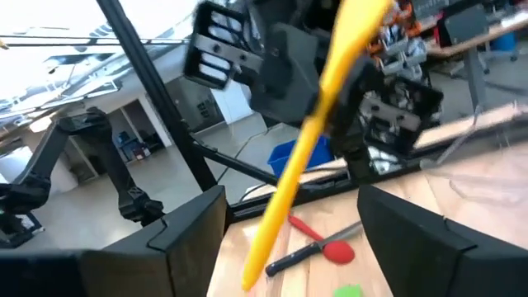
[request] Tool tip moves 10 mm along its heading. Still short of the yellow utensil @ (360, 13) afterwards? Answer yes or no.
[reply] Yes.
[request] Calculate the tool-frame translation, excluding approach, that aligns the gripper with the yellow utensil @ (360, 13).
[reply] 28 mm to the right, then 70 mm up.
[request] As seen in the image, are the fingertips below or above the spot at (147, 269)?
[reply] Above.
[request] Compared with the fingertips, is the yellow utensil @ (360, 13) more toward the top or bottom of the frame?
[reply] Top.
